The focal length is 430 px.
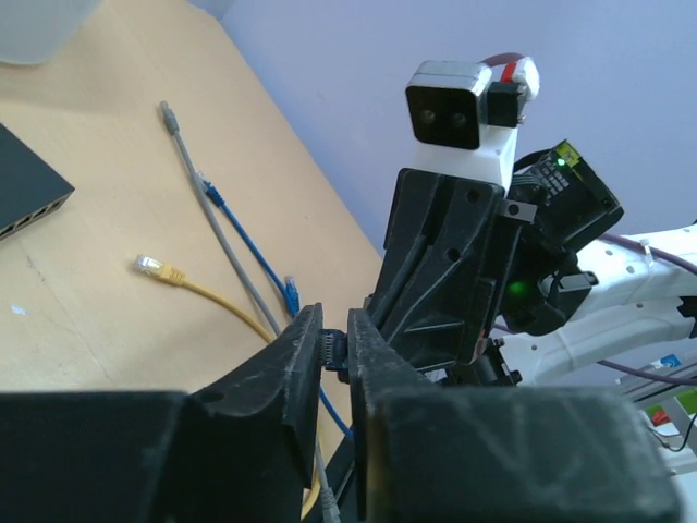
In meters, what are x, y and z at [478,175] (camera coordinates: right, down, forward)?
(0.069, -0.050, 0.232)

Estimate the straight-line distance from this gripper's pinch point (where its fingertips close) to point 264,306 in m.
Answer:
0.297

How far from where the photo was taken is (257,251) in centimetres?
47.9

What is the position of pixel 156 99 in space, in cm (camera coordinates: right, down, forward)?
(-22.9, -19.7, 49.5)

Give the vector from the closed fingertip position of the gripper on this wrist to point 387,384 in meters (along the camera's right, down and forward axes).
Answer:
(0.013, 0.006, -0.069)

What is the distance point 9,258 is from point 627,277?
0.463 metres

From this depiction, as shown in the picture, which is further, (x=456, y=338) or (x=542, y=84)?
(x=542, y=84)

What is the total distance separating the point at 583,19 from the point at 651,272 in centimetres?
49.4

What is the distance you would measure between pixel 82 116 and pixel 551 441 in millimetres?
463

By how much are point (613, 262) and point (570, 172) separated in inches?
5.59

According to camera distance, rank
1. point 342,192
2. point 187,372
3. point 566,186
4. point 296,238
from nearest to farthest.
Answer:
point 566,186 < point 187,372 < point 296,238 < point 342,192

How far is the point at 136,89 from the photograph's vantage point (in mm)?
474

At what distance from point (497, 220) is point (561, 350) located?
0.312 metres

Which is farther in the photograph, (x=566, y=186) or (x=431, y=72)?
(x=566, y=186)

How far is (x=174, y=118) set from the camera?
48.3 cm

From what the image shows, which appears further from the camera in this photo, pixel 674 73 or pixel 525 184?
pixel 674 73

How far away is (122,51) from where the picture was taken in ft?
1.625

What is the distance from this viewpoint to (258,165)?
2.009 ft

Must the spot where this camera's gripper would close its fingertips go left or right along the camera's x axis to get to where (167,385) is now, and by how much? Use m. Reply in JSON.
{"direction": "left", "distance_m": 0.127}

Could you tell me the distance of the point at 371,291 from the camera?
2.254 ft

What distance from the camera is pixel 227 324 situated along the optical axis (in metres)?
0.387

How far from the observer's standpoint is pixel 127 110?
44.0 centimetres

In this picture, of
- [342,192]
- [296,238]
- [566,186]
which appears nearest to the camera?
[566,186]

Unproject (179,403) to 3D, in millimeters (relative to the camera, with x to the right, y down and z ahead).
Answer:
(-16, 13, 39)

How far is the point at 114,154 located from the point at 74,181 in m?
0.064

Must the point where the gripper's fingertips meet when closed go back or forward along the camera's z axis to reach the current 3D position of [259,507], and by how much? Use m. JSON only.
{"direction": "back", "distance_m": 0.083}

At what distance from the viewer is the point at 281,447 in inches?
2.83
